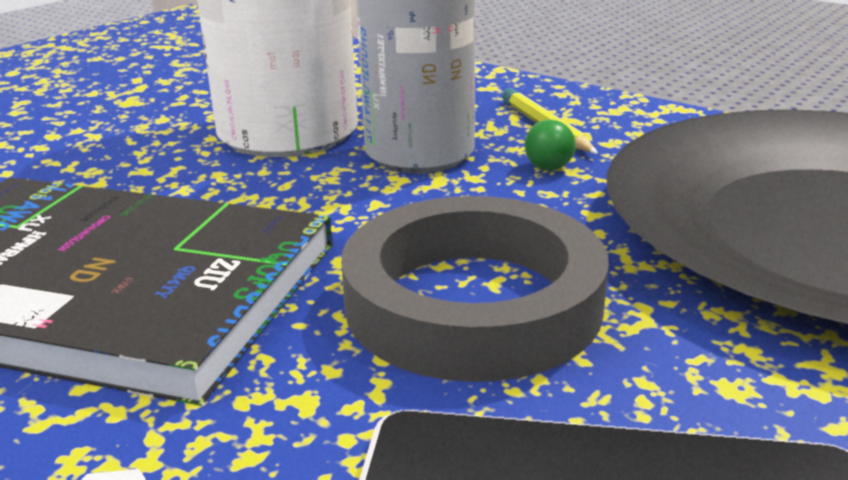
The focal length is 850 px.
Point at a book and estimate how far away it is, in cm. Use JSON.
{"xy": [143, 284], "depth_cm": 34.3}
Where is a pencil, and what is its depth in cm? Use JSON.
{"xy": [541, 114], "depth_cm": 53.1}
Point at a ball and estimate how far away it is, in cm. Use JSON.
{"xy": [550, 145], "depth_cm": 45.8}
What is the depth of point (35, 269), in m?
0.356
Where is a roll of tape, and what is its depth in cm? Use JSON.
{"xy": [474, 328], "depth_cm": 29.9}
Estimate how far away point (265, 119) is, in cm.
48.4
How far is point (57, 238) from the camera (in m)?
0.380
